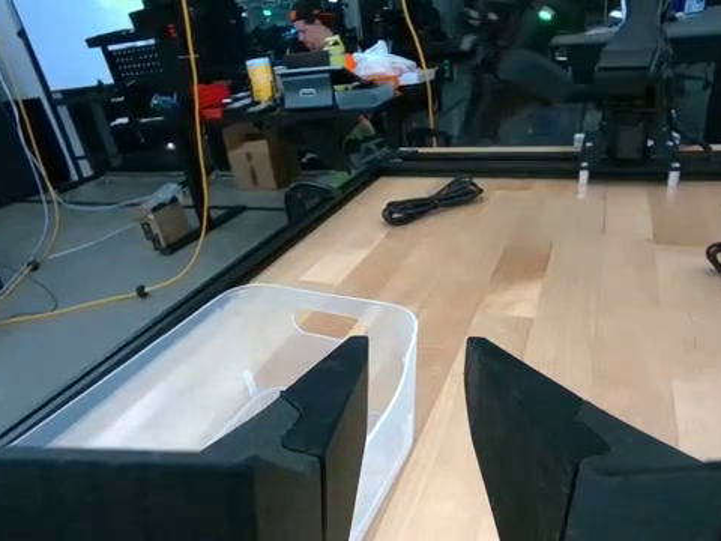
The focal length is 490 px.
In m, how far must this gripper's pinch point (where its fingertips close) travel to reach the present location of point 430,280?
0.367

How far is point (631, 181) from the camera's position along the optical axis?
24.95 inches

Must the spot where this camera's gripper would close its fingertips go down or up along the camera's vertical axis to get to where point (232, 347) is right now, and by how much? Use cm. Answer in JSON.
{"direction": "down", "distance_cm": 4.3}

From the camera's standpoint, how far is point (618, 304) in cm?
39.4

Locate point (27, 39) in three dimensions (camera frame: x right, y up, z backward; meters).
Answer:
(-2.456, 1.704, -3.618)

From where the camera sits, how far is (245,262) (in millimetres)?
522

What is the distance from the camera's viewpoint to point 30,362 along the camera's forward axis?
83.85 inches

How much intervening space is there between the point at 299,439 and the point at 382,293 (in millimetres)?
399

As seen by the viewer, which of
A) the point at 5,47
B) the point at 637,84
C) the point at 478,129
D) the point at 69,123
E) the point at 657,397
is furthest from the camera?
the point at 69,123

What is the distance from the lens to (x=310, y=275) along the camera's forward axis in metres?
0.512

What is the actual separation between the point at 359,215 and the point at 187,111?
1.784m

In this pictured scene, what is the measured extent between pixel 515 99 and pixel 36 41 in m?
4.342

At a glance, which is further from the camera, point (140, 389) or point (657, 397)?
point (140, 389)

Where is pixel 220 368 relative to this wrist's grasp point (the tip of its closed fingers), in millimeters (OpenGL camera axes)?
(-124, -59, -279)

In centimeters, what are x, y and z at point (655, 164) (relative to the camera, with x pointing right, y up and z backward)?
(38.0, 13.6, -61.1)

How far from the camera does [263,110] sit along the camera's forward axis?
6.760 feet

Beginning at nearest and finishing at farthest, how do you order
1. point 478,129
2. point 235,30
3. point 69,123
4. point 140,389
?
point 140,389 < point 478,129 < point 235,30 < point 69,123

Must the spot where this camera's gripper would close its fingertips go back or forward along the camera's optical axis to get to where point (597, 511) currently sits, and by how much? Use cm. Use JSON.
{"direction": "back", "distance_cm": 5.7}

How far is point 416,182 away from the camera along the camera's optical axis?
73.8cm

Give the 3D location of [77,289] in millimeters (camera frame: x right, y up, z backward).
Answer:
(-1567, -104, -2710)

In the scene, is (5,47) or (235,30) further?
(5,47)

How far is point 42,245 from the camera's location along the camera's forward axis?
11.172 feet

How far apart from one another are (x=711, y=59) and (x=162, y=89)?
1.979 m

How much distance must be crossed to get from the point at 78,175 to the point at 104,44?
2642 mm

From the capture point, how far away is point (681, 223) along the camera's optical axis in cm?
50.9

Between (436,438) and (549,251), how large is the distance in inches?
10.72

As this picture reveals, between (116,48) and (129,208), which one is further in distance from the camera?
(129,208)
